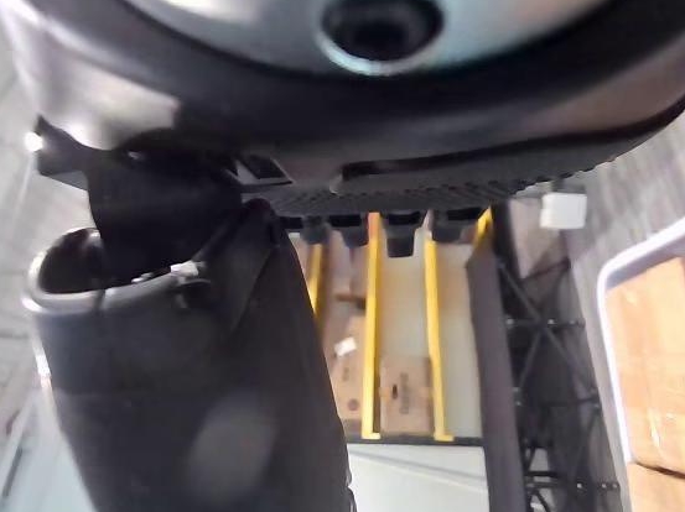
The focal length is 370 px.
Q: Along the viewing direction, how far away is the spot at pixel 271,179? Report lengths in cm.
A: 6.9cm
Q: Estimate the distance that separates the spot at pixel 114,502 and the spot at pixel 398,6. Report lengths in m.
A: 0.079m
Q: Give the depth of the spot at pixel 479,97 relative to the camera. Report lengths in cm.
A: 4.9cm
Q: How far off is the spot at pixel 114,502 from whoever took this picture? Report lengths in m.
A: 0.056m
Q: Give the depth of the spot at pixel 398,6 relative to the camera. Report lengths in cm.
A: 4.3cm
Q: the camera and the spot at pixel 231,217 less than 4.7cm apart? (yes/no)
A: No
